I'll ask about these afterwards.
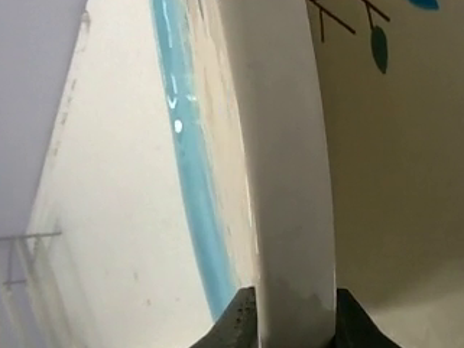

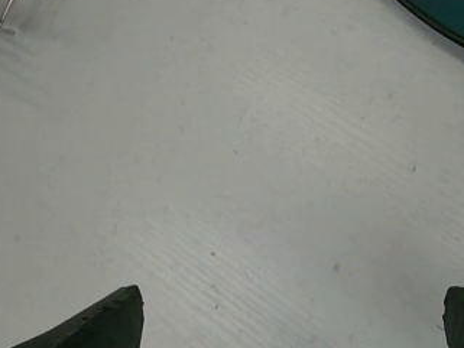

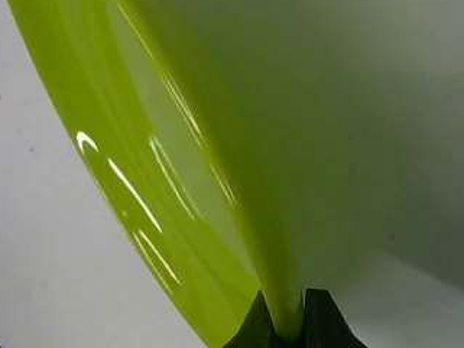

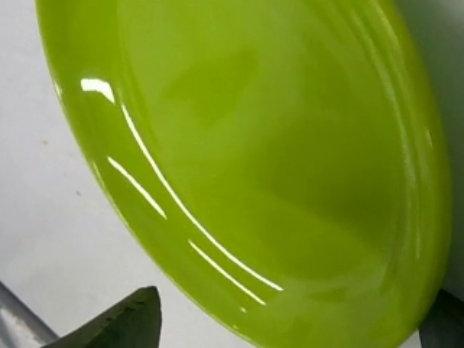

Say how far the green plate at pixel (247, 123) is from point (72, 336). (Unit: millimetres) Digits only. 76
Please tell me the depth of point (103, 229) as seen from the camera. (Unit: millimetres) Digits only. 291
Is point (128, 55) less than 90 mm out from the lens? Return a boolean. False
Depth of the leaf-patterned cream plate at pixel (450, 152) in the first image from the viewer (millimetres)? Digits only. 150
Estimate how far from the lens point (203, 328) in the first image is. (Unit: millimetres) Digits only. 365
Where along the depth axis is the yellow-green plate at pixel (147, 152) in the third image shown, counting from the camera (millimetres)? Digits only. 204
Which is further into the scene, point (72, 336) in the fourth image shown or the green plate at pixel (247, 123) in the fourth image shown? green plate at pixel (247, 123) in the fourth image shown
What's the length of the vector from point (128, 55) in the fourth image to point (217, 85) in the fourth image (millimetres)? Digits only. 40
